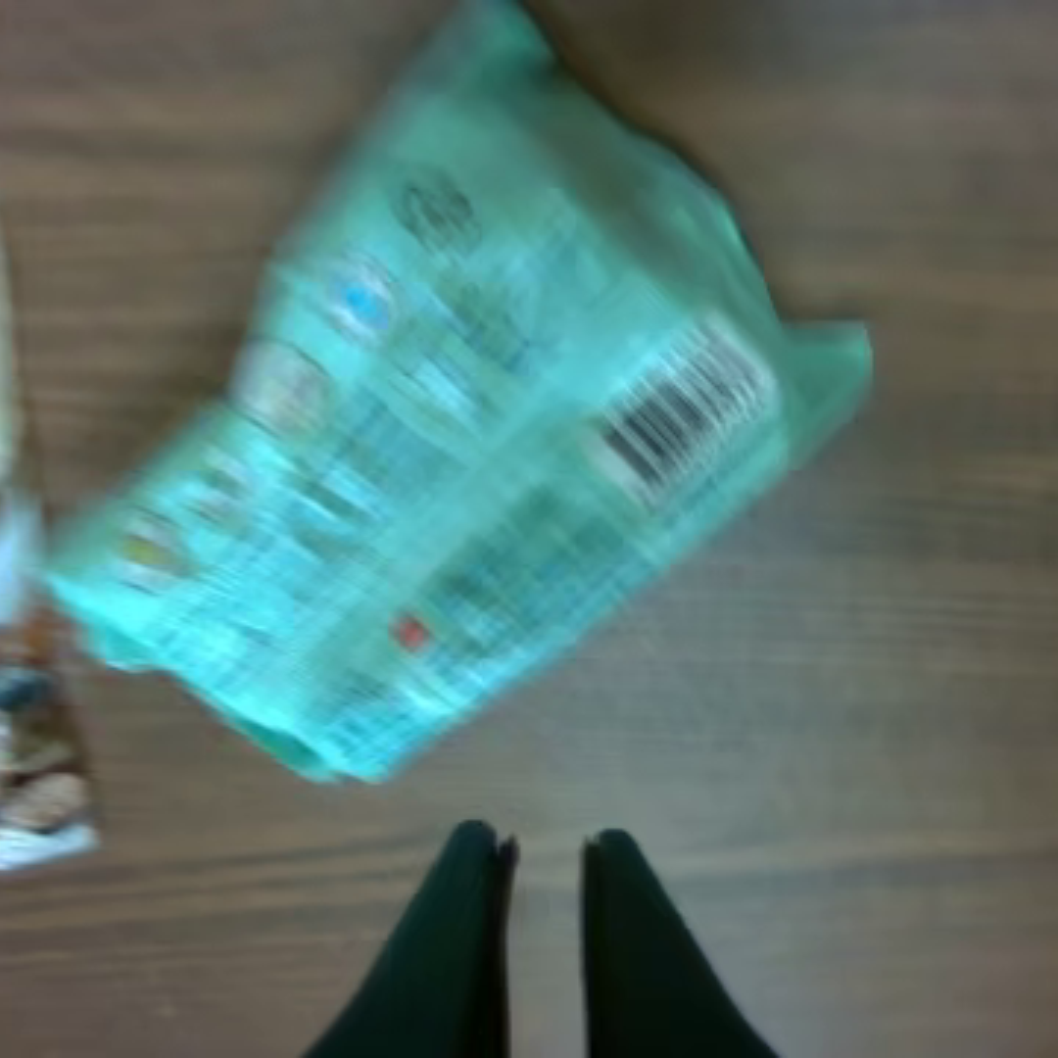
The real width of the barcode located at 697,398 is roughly 16 mm.
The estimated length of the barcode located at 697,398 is 23 mm.
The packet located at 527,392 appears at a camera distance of 137 mm.
